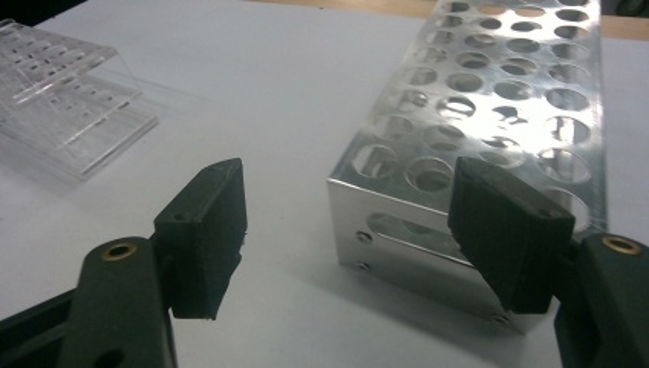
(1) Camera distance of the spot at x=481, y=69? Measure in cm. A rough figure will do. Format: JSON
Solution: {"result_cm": 18}
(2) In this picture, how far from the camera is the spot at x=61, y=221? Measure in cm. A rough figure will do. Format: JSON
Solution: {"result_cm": 24}
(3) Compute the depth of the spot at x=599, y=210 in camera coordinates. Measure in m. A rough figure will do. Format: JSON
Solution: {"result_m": 0.12}
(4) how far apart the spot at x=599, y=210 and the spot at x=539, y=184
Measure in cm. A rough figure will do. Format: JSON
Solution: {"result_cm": 2}
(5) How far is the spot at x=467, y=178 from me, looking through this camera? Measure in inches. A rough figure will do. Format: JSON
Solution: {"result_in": 4}
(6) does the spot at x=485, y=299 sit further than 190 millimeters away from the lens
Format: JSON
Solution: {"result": false}
